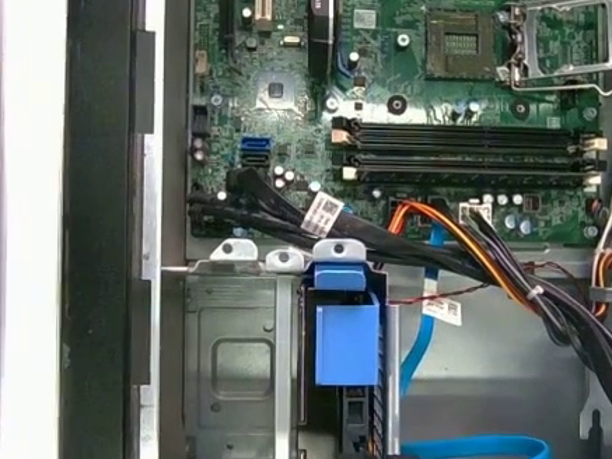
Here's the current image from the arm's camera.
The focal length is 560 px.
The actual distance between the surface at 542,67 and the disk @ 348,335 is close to 241 mm.
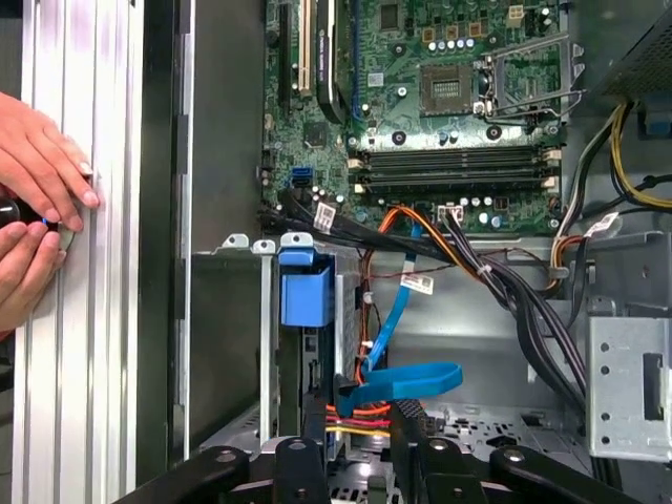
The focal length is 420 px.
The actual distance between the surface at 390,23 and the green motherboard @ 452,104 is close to 90 mm.
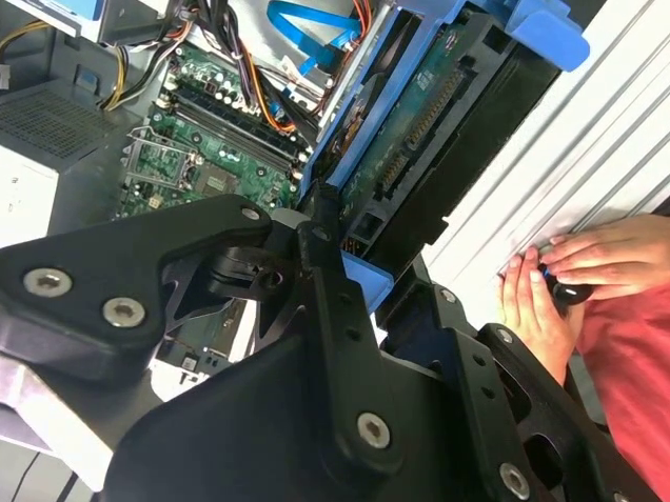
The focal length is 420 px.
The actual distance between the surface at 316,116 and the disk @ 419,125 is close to 279 mm.
